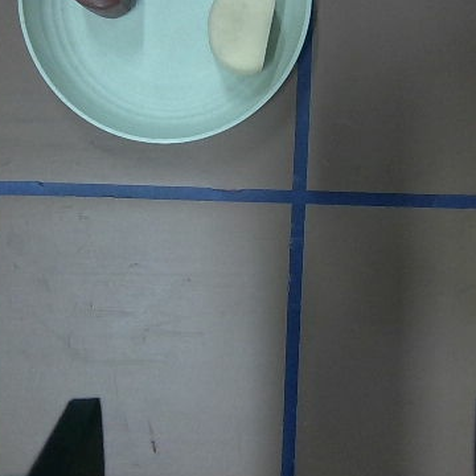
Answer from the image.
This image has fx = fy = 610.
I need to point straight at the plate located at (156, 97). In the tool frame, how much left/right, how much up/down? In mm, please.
left: 71 millimeters, then up: 95 millimeters
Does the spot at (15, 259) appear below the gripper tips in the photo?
no
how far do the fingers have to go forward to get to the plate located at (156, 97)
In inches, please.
11.4 inches
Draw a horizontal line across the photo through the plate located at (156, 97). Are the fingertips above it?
no
